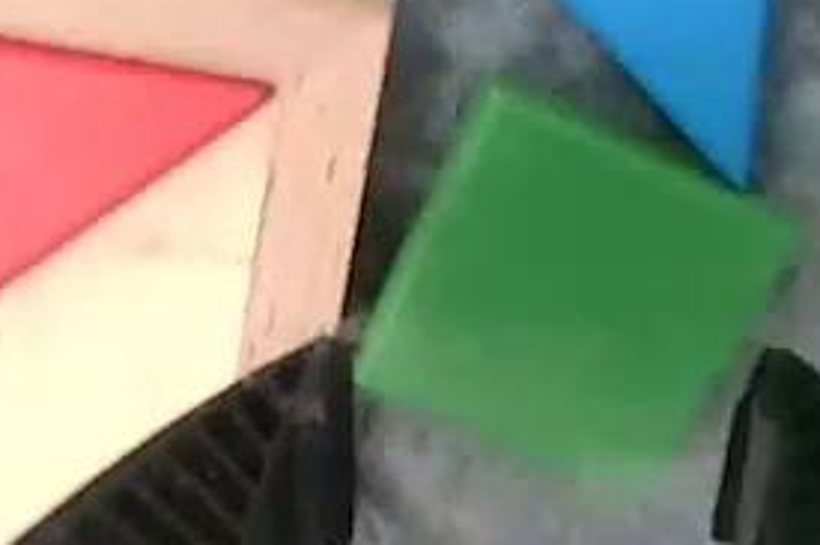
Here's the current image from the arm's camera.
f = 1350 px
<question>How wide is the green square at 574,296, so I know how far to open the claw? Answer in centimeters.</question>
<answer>3.5cm</answer>
